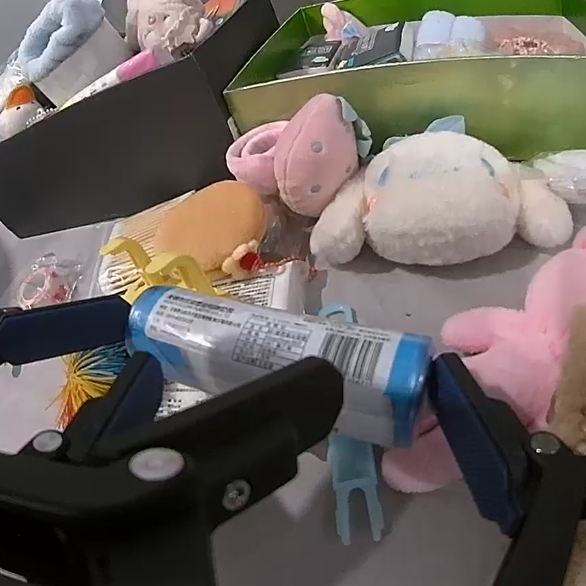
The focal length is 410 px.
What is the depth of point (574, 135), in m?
0.195
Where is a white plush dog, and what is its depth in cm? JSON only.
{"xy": [441, 196], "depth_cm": 17.7}
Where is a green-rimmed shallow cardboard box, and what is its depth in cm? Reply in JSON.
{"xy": [531, 105], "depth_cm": 19.3}
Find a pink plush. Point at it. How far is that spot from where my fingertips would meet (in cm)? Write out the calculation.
Where the fingertips would meet: at (299, 360), depth: about 12.9 cm
Pink plush: at (317, 144), depth: about 20.4 cm
Ahead = object depth - fingertip depth = 20.4 - 12.9 = 7.5 cm
Right of the fingertips: about 1.0 cm
Down from the fingertips: about -8.8 cm
Straight-line distance = sqrt(ahead^2 + right^2 + down^2) = sqrt(7.5^2 + 1.0^2 + (-8.8)^2) = 11.6 cm
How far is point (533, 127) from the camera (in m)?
0.202
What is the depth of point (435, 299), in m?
0.186
